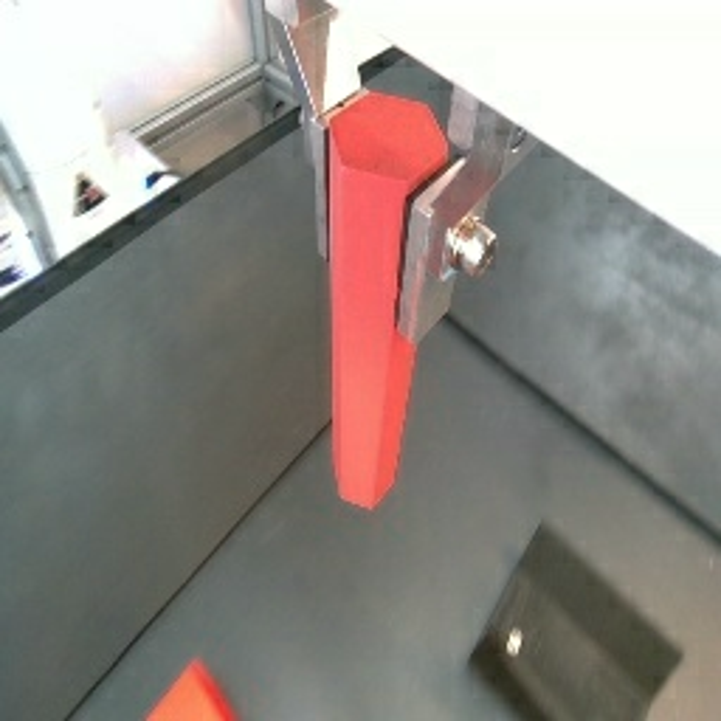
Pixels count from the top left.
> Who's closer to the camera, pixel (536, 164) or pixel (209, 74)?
pixel (536, 164)
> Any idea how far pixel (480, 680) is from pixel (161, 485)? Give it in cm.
29.0
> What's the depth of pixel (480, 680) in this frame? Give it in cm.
35.5
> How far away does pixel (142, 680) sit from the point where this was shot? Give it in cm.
35.4
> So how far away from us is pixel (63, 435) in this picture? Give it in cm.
33.4
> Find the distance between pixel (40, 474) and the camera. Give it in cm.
32.6
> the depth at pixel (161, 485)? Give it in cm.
37.3
